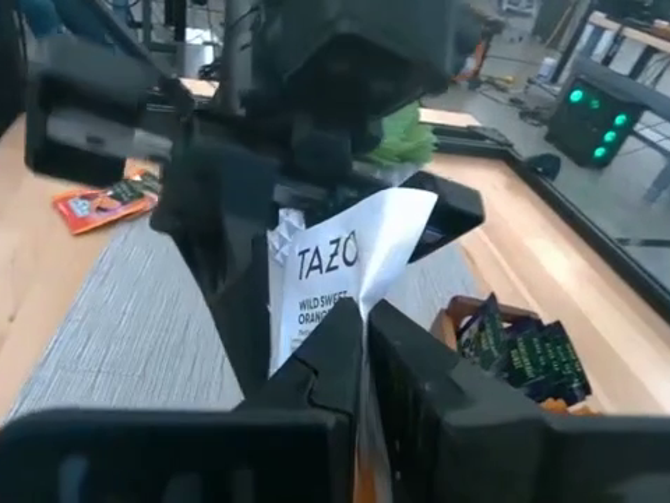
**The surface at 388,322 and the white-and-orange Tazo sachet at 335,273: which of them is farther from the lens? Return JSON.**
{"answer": "white-and-orange Tazo sachet at 335,273"}

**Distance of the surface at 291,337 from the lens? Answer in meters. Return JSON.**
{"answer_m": 0.123}

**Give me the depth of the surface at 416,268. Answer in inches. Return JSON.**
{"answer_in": 18.9}

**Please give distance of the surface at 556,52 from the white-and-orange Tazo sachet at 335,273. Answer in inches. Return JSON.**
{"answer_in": 190.0}

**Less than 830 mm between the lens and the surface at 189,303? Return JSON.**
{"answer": true}

